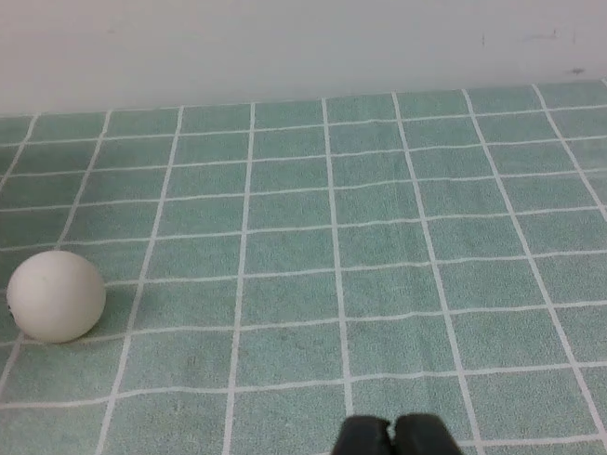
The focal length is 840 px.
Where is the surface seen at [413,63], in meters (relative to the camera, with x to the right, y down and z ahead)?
(0.075, -0.112, 0.579)

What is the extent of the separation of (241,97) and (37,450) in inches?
12.55

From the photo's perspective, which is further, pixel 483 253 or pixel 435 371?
pixel 483 253

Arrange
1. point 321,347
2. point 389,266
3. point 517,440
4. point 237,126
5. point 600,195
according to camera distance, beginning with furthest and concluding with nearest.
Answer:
point 237,126 → point 600,195 → point 389,266 → point 321,347 → point 517,440

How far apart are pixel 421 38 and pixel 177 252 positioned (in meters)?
0.24

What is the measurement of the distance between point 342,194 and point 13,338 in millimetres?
189

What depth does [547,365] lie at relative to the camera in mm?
351

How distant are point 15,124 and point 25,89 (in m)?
0.03

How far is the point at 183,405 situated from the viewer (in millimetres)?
351

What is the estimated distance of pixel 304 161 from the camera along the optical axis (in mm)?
516

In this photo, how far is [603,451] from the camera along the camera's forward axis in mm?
310

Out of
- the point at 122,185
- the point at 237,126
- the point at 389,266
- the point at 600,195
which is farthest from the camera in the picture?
the point at 237,126

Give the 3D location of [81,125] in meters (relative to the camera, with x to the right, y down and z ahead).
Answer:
(-0.147, -0.067, 0.577)

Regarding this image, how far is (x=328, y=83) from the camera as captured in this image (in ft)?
1.93

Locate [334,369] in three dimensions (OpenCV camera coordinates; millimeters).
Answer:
(13, 61, 361)

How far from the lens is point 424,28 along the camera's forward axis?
56.4 cm

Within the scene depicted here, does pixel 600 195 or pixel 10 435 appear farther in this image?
pixel 600 195

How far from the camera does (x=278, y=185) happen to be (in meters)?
0.49

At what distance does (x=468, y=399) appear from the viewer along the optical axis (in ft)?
1.11

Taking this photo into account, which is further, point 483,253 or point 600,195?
point 600,195

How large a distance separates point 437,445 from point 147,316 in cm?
31.4

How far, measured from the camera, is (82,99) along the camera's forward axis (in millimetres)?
597

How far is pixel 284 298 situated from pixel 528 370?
0.12 m
